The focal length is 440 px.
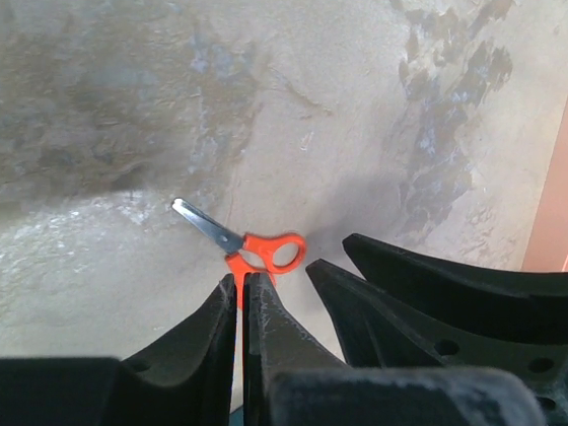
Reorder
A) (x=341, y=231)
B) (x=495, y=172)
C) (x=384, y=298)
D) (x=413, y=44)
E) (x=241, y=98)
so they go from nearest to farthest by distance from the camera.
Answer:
(x=241, y=98)
(x=384, y=298)
(x=413, y=44)
(x=341, y=231)
(x=495, y=172)

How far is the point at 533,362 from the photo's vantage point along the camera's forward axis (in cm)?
14.7

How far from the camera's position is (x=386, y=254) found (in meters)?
0.224

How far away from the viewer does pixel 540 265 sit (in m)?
0.516

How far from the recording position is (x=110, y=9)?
0.126m

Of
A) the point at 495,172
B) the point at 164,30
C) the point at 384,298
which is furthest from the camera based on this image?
the point at 495,172

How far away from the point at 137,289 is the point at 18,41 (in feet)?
0.337

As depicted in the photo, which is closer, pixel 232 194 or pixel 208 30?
pixel 208 30

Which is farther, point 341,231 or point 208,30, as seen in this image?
point 341,231

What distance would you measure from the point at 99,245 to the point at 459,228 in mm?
299

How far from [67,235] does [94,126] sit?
40 mm

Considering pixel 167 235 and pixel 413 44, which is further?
pixel 413 44

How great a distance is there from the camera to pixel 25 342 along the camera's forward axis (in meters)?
0.158

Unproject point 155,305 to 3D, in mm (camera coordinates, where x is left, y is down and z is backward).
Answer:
(57, 41, -191)

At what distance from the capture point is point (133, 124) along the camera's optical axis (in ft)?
0.482

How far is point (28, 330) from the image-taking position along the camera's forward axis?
0.514 ft

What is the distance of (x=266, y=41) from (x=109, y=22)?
0.060 metres

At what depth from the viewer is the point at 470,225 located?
377 millimetres

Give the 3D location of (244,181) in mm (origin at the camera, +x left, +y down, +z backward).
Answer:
(17, -14, -191)

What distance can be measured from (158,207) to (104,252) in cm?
2.6

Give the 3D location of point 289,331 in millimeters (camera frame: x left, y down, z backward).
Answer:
(-1, 25, -94)

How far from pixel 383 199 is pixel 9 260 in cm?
20.1

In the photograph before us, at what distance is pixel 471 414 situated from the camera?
32 mm
